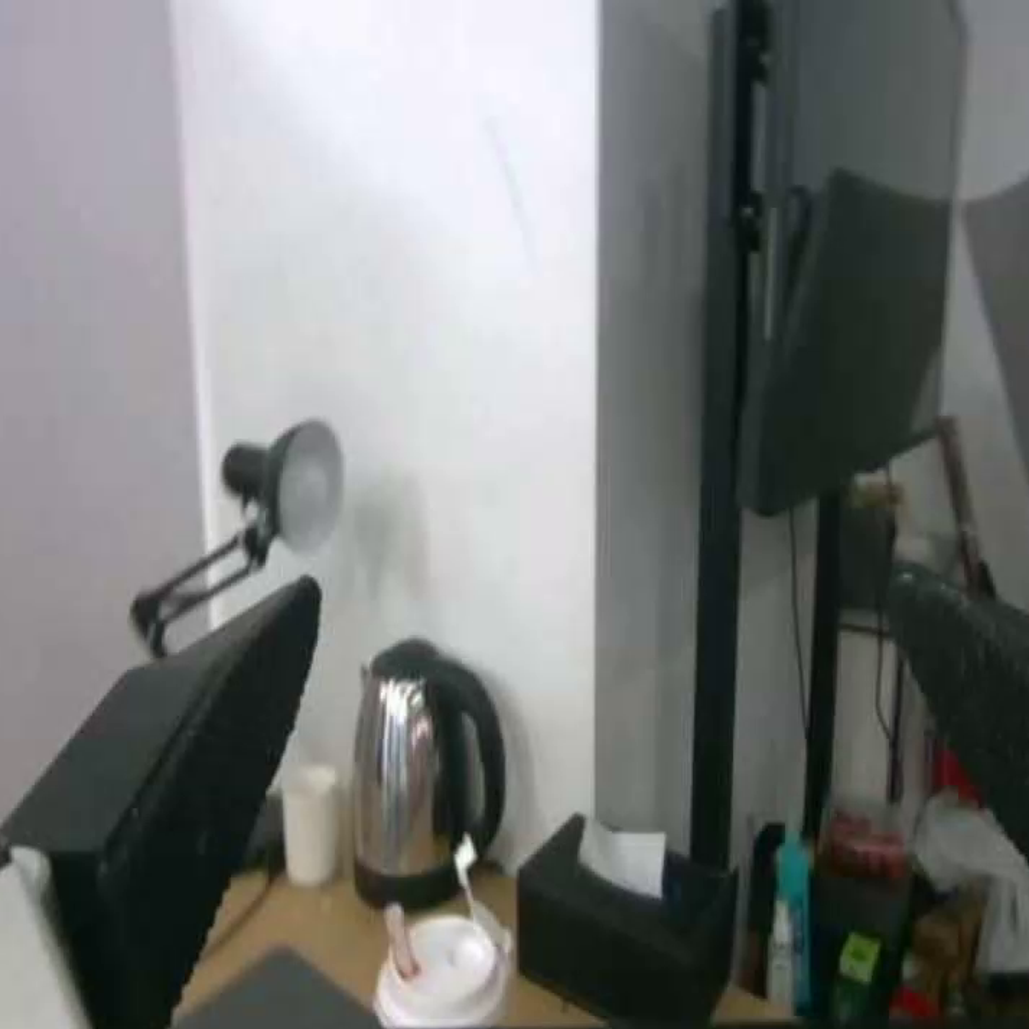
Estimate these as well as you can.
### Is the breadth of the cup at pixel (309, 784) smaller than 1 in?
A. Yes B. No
B

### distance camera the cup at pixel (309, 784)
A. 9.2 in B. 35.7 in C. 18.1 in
B

